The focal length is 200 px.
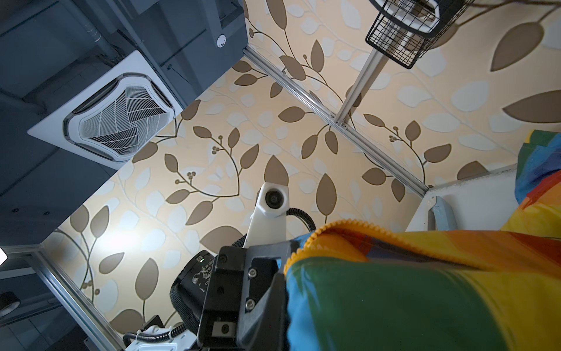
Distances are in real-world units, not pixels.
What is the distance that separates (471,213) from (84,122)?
2.427 m

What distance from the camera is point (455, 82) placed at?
17.57 inches

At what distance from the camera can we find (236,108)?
835mm

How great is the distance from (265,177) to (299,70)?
42.0cm

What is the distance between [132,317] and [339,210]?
0.760m

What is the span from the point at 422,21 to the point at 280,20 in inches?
20.28

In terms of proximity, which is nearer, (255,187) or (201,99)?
(255,187)

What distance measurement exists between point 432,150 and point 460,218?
0.695 feet

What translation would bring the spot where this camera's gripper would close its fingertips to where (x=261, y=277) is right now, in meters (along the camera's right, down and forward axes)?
(-0.020, 0.030, 0.064)

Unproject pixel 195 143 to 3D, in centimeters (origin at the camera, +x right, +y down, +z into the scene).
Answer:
(-36.6, -10.0, 78.2)

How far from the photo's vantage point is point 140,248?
2.202 feet

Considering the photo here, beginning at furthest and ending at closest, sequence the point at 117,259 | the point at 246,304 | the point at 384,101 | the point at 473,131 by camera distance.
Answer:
the point at 117,259 > the point at 384,101 > the point at 473,131 > the point at 246,304

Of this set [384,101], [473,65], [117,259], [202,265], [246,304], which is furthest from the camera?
[117,259]

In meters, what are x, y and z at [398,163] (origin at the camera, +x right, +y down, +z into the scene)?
(0.435, -0.027, 0.767)

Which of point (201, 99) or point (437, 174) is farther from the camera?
point (201, 99)

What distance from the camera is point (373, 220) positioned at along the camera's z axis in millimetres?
751

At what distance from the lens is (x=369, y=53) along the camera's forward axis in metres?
0.537

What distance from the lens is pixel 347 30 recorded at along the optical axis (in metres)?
0.533

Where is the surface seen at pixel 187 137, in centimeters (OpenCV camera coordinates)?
(-39.8, -12.6, 78.6)

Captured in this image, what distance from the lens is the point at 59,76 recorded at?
156.2cm

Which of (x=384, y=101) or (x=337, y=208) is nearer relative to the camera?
(x=384, y=101)

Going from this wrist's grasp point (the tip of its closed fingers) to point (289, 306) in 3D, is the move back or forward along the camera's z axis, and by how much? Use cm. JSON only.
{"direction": "back", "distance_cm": 2.4}

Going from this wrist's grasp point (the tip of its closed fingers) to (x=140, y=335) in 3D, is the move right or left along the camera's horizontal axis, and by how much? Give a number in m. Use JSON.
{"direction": "left", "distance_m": 0.242}

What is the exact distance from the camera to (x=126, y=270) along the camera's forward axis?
652 mm

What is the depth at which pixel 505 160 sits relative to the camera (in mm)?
492

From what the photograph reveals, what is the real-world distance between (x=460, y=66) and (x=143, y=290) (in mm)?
1041

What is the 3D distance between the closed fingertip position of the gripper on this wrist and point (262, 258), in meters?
0.070
